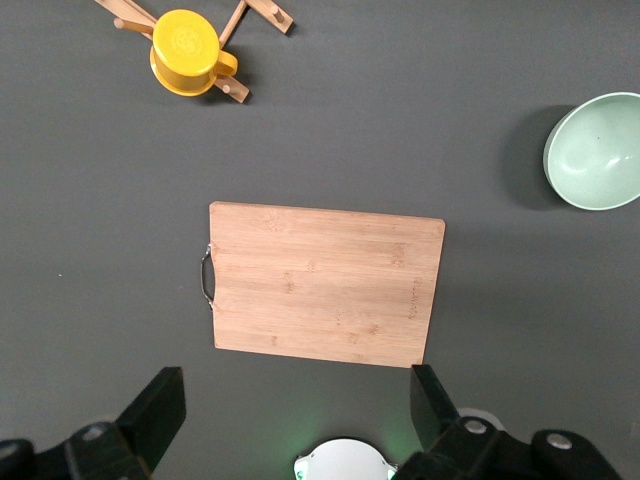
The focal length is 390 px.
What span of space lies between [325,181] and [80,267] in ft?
1.359

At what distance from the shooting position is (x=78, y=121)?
0.540 metres

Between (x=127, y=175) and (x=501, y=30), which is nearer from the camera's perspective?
(x=501, y=30)

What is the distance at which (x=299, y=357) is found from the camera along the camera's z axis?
62.2 centimetres

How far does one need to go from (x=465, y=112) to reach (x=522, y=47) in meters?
0.097

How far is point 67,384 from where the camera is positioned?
0.684 metres

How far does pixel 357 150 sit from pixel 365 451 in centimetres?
49.9

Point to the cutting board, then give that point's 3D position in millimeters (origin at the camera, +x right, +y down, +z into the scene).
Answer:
[325,285], at (4, 61, 574)

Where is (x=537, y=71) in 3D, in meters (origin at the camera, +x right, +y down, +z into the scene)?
(0.266, -0.214, 0.475)

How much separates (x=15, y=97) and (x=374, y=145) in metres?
0.503

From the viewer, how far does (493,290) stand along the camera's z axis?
56.6 centimetres

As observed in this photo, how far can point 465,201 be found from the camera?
531 millimetres

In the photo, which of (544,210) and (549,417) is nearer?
(544,210)

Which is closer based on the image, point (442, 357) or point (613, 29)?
point (613, 29)

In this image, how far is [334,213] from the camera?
21.29 inches

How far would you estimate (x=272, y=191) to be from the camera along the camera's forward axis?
549 millimetres

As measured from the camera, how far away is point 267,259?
22.39 inches

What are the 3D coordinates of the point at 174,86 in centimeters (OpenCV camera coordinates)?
(-17.5, -18.6, 45.4)
